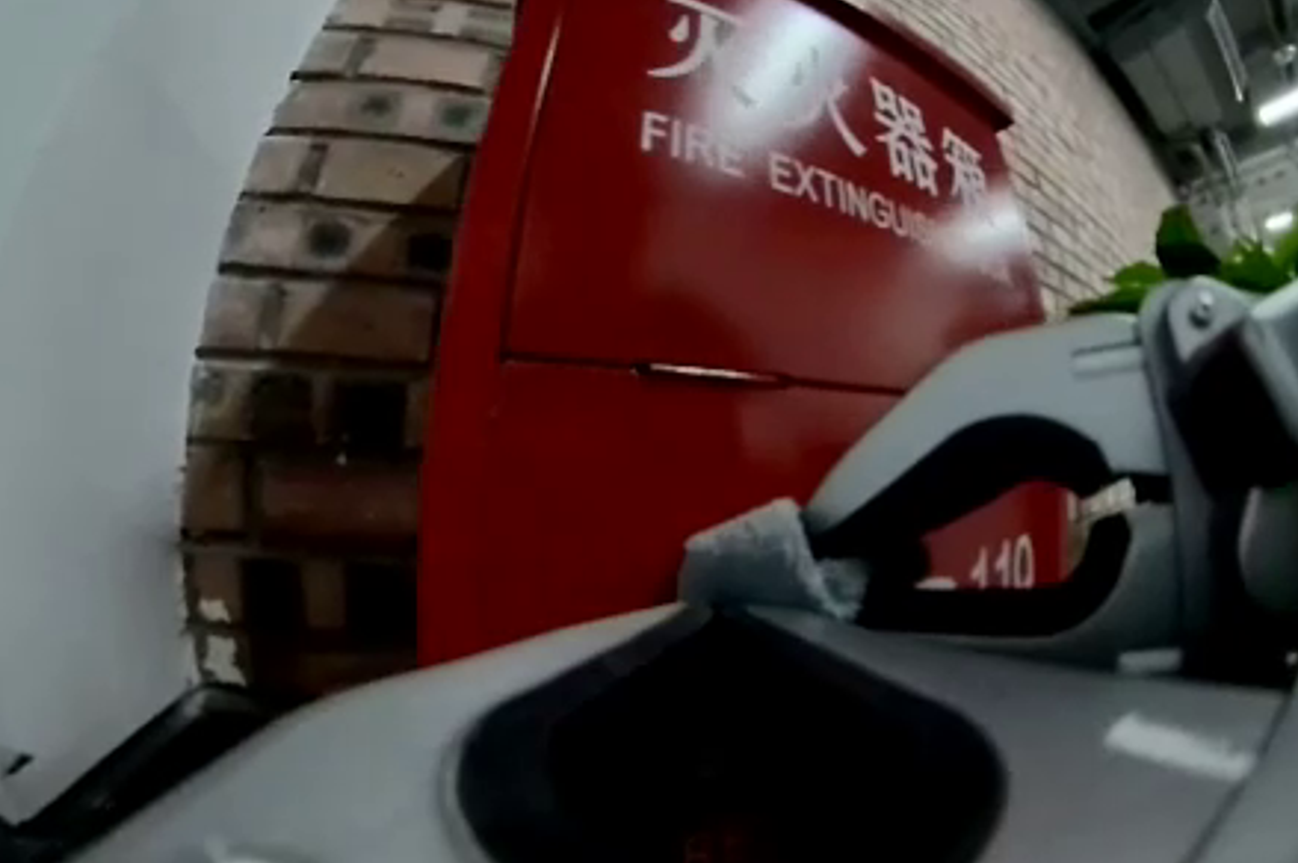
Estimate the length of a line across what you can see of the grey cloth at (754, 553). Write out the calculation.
True size ~ 4.4 cm
Edges: (683, 548), (854, 562)
Size in the image = sqrt((854 - 683)**2 + (562 - 548)**2) = 172 px
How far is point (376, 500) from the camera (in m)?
0.25
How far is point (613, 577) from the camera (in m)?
0.12
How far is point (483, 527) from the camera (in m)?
0.10
